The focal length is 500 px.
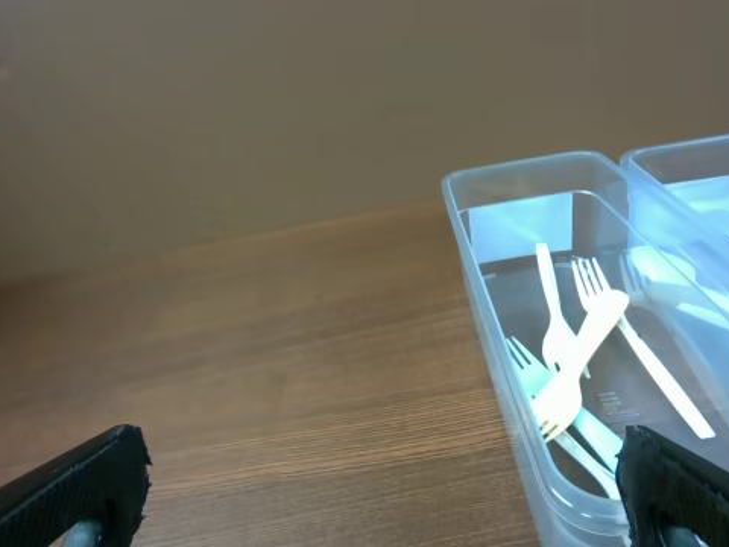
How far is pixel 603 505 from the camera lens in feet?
0.497

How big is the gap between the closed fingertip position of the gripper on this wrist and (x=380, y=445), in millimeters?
224

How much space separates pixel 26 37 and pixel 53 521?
60.2 cm

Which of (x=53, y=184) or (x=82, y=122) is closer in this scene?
(x=82, y=122)

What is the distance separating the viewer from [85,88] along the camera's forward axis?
0.541m

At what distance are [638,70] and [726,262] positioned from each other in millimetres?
372

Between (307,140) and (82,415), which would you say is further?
(307,140)

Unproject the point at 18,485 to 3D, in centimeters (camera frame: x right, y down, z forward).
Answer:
(-4.8, 3.0, 7.0)

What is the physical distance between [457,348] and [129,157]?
44.4 cm

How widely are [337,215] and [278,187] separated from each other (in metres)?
0.079

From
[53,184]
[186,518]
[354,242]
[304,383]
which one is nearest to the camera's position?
[186,518]

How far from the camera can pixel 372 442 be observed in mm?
310

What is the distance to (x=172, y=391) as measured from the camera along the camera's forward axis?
0.396 m

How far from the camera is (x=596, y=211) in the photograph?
1.328ft

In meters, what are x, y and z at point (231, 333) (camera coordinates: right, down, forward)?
(-0.119, 0.054, 0.447)

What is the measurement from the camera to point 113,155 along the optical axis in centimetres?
57.8

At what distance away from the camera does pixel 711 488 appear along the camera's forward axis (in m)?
0.067

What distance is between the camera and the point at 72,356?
470 mm

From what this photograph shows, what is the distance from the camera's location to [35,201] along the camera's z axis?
60.5 cm

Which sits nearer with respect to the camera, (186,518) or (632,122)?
(186,518)

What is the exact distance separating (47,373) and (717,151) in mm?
595

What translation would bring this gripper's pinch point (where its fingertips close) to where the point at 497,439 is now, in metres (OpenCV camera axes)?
(0.077, 0.066, 0.197)

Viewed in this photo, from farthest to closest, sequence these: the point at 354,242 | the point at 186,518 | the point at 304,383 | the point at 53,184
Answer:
the point at 53,184, the point at 354,242, the point at 304,383, the point at 186,518

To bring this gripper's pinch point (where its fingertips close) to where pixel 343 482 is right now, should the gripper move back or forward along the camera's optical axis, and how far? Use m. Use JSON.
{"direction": "forward", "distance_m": 0.195}

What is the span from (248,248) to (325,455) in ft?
1.117

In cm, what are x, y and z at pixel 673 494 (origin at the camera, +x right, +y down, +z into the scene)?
(4.9, 3.5, 7.5)

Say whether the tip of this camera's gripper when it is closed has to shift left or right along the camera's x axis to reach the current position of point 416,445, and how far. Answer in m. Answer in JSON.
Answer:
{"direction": "right", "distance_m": 0.029}
